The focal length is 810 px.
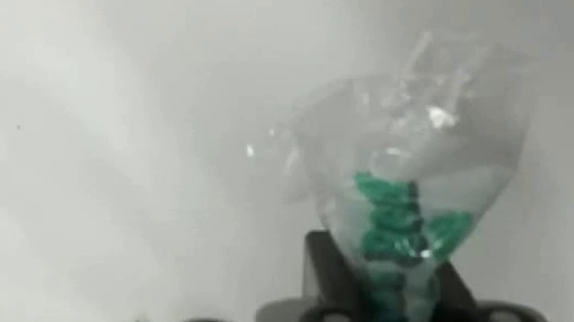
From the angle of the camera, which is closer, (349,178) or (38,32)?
(349,178)

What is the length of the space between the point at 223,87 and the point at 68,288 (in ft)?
0.344

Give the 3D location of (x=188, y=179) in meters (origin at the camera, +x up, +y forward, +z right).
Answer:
(-0.007, 0.292, -0.035)

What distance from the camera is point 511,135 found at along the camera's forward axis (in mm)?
154

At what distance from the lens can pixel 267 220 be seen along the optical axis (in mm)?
299

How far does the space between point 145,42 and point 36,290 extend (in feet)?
0.370

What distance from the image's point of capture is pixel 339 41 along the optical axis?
27.0 centimetres

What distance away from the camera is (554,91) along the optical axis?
0.909ft

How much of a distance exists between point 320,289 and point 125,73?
15.3 cm

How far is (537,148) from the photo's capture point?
0.286 metres

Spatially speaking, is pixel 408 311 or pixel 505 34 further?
pixel 505 34

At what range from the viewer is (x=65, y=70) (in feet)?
0.899

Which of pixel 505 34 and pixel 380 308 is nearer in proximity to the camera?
pixel 380 308

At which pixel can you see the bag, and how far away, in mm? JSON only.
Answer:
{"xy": [413, 143], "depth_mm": 141}

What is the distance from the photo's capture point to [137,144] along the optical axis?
0.937 feet

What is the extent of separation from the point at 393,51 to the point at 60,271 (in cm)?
15.0

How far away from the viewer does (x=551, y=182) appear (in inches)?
11.47

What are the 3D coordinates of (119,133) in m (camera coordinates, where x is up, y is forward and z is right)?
(0.010, 0.284, -0.059)
